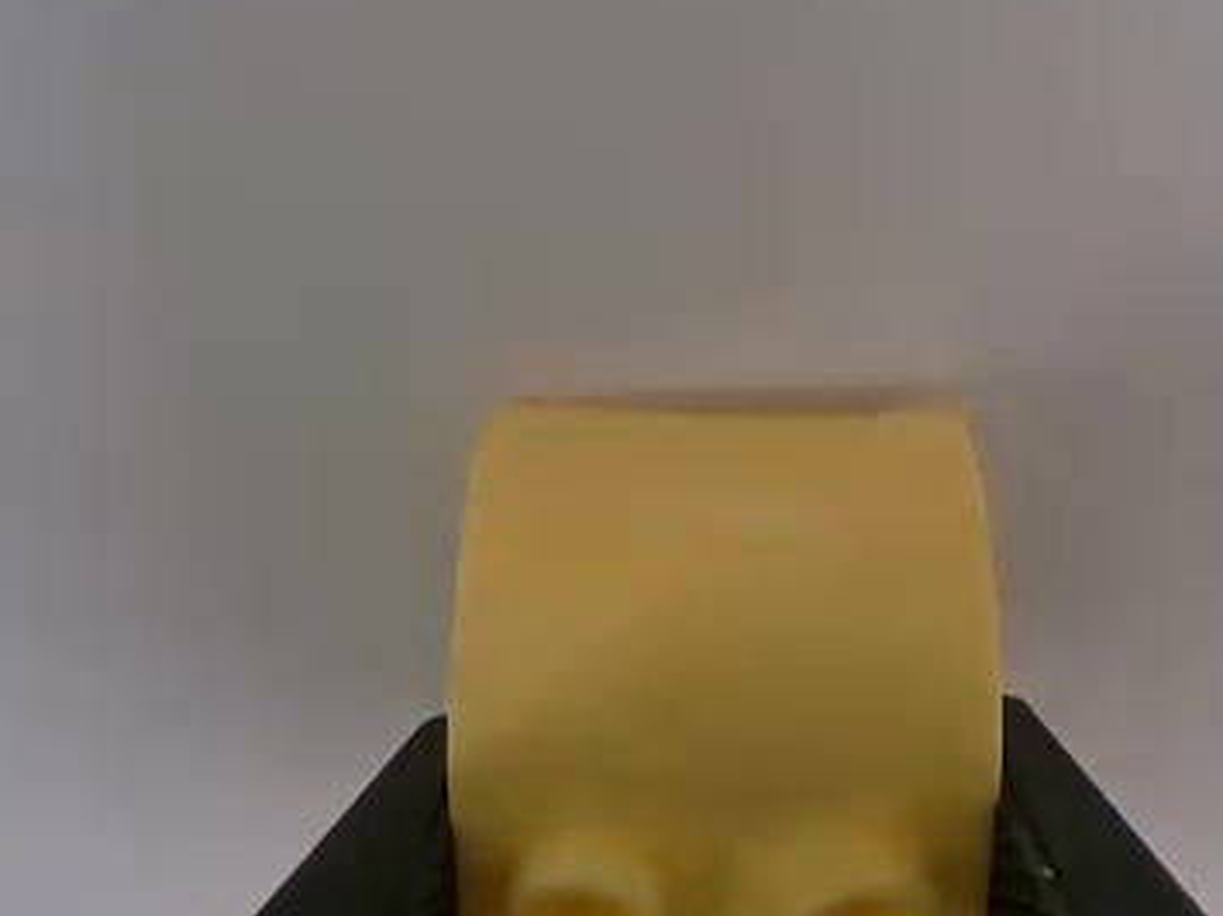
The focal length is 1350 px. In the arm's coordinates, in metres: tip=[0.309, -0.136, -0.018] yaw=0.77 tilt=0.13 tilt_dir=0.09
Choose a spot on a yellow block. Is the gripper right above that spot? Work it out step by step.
Yellow block: at (725, 631)
Spot straight below the gripper: (722, 786)
Error right in the picture ≈ -0.001 m
Error up in the picture ≈ 0.025 m
Picture right, in the arm's axes = (cos(yaw), sin(yaw)) = (cos(0.77), sin(0.77)) = (0.718, 0.696)
Picture up, in the arm's axes = (-sin(yaw), cos(yaw)) = (-0.696, 0.718)
Move = error right × picture right + error up × picture up = -0.001 × (0.718, 0.696) + 0.025 × (-0.696, 0.718) = (-0.018, 0.017) m
Goal = tip + move = (0.309, -0.136) + (-0.018, 0.017) = (0.291, -0.119) m
Distance to move = √((-0.018)² + 0.017²) = 0.025 m
Lined up (within 0.02 m)? 0.025 ≥ 0.02, so no
